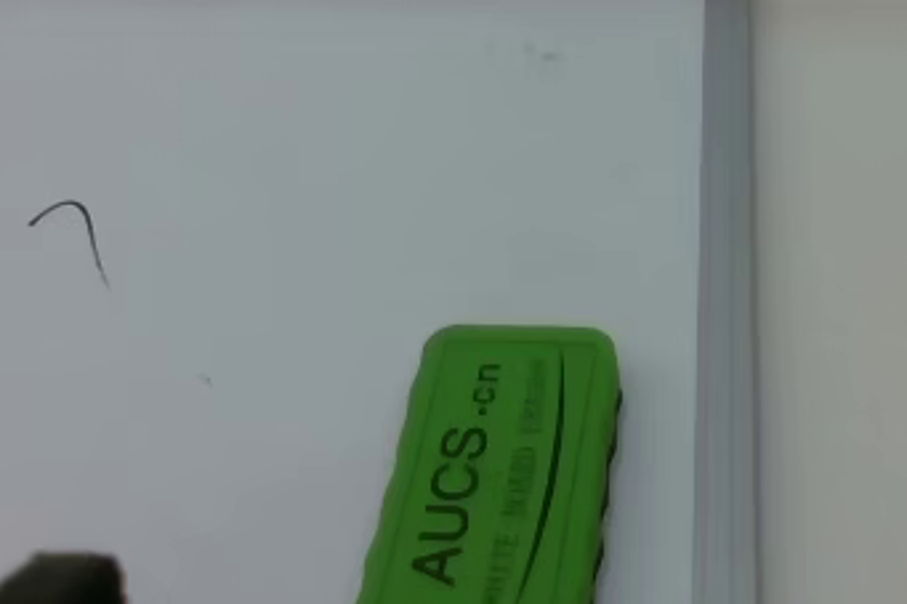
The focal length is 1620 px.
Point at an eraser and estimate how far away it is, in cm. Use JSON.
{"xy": [493, 506], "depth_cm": 42.4}
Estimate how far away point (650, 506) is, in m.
0.450
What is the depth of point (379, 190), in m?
0.544
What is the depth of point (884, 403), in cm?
47.4
